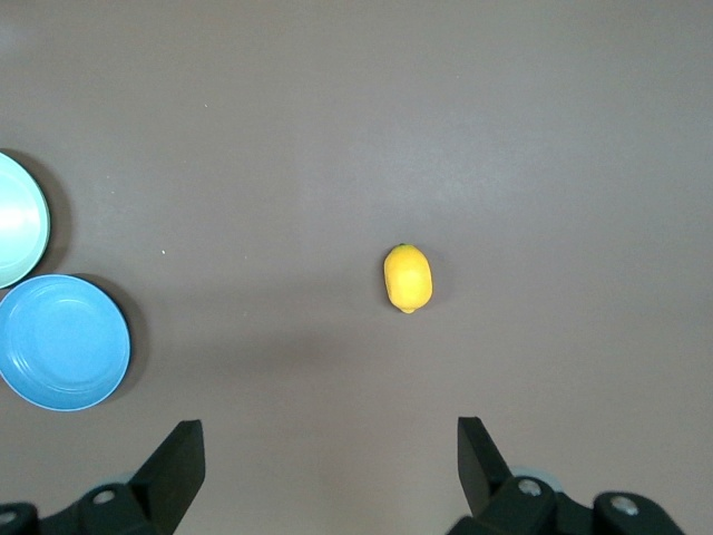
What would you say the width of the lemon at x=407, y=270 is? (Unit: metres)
0.058 metres

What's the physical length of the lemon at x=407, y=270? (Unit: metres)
0.089 metres

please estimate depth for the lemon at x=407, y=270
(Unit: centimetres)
55.4 centimetres

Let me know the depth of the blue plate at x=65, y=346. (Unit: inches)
24.5 inches

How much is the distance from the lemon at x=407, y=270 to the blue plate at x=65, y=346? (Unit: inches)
19.9 inches

